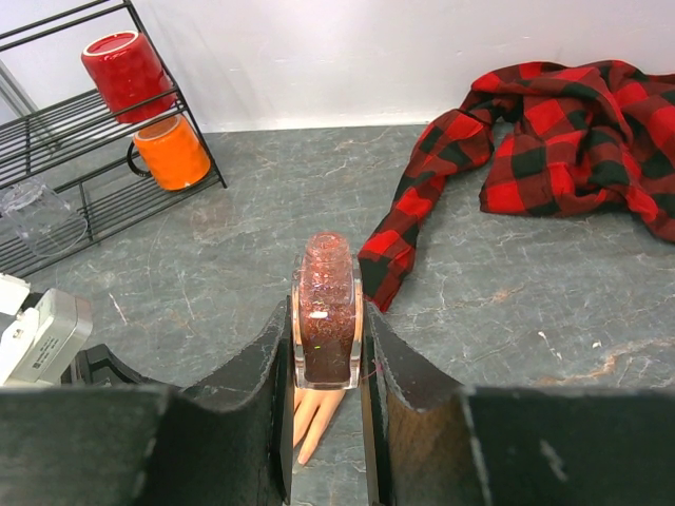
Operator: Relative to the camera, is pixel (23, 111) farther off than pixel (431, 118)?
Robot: yes
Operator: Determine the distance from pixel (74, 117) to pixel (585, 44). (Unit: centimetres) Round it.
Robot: 91
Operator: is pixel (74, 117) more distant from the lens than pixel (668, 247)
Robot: yes
